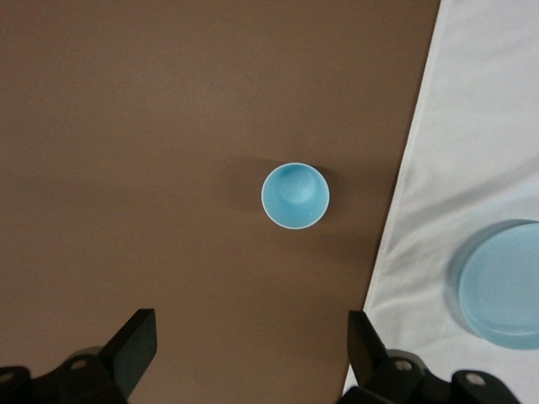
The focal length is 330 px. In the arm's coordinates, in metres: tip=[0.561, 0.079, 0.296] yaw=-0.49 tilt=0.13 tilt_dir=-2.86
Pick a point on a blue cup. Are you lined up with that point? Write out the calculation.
Blue cup: pixel (294, 196)
Spot straight below the gripper: (281, 223)
Offset right in the picture ≈ 0.014 m
Offset up in the picture ≈ 0.025 m
Picture right, in the arm's axes = (cos(yaw), sin(yaw)) = (cos(-0.49), sin(-0.49)) = (0.882, -0.471)
Picture up, in the arm's axes = (-sin(yaw), cos(yaw)) = (0.471, 0.882)
Move = offset right × picture right + offset up × picture up = 0.014 × (0.882, -0.471) + 0.025 × (0.471, 0.882) = (0.024, 0.015) m
New position = tip + move = (0.561, 0.079) + (0.024, 0.015) = (0.585, 0.094) m
Distance to move = √(0.024² + 0.015²) = 0.028 m
Lined up (within 0.02 m)? 0.028 ≥ 0.02, so no
